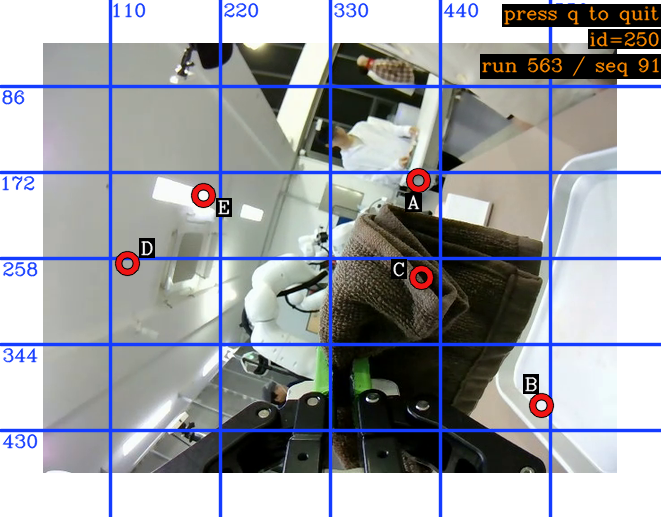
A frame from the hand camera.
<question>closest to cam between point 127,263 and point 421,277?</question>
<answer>point 421,277</answer>
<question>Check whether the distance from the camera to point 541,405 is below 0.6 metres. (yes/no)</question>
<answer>yes</answer>
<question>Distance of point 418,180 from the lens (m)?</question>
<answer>2.04 metres</answer>
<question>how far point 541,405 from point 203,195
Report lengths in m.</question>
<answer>3.21 metres</answer>
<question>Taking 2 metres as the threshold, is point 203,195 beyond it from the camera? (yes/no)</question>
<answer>yes</answer>
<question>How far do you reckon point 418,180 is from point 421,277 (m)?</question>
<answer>2.08 metres</answer>
